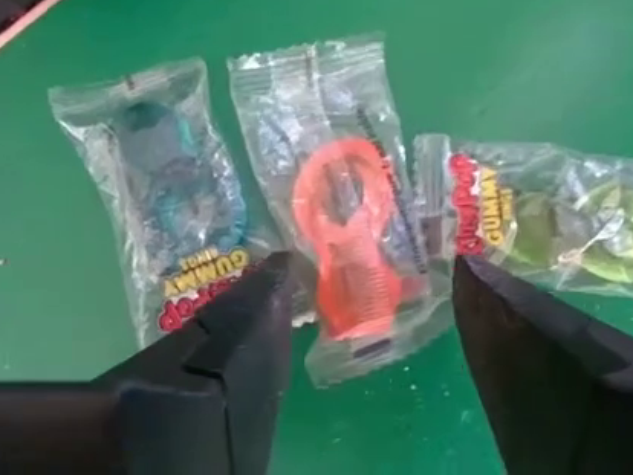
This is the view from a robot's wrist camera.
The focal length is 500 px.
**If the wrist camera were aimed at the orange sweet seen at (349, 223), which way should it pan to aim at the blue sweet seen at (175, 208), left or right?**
left

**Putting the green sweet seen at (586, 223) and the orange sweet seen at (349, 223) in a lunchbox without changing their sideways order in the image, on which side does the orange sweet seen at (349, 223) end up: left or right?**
left

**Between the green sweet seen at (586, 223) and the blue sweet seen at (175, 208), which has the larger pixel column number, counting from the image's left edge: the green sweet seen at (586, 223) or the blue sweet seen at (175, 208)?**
the green sweet

